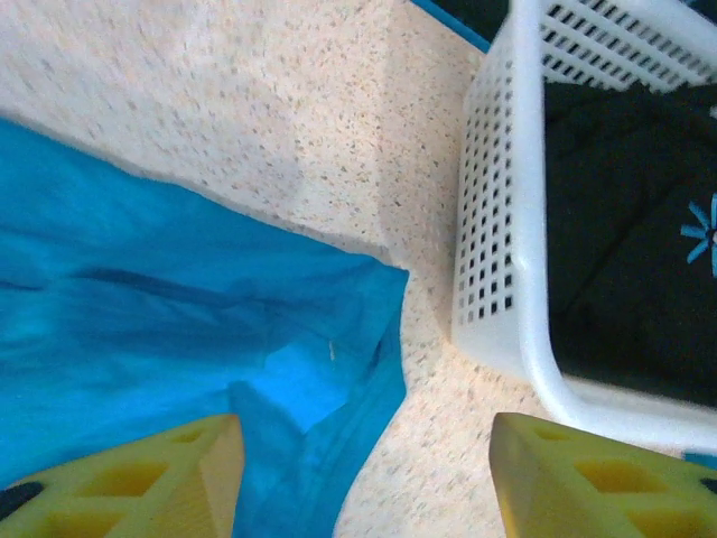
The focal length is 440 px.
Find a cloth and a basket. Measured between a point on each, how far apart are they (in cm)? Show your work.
Cloth: at (631, 156), depth ≈ 29.4 cm
Basket: at (616, 44), depth ≈ 28.7 cm
Gap in the image plane ≈ 7.4 cm
Depth gap = 29.4 - 28.7 = 0.7 cm
Distance = √(gap in the image plane² + depth gap²) = √(7.4² + 0.7²) = 7.4 cm
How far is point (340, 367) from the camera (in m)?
0.220
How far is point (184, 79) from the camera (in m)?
0.239
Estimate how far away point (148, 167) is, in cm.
22.1
